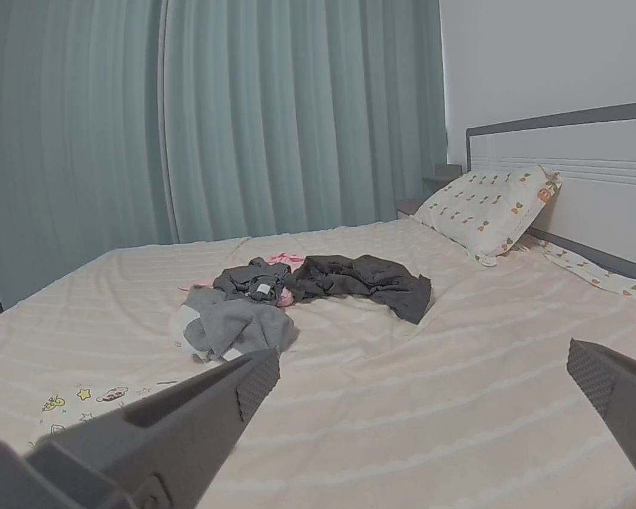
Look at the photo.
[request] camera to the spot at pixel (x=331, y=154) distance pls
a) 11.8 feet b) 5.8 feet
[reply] b
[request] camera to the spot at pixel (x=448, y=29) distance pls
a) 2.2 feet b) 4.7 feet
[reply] b
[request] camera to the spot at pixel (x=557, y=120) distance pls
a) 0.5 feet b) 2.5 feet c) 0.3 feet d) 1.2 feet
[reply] b
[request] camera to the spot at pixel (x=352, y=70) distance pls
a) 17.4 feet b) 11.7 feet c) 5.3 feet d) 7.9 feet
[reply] c
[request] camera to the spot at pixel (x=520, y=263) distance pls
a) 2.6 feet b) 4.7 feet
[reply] a
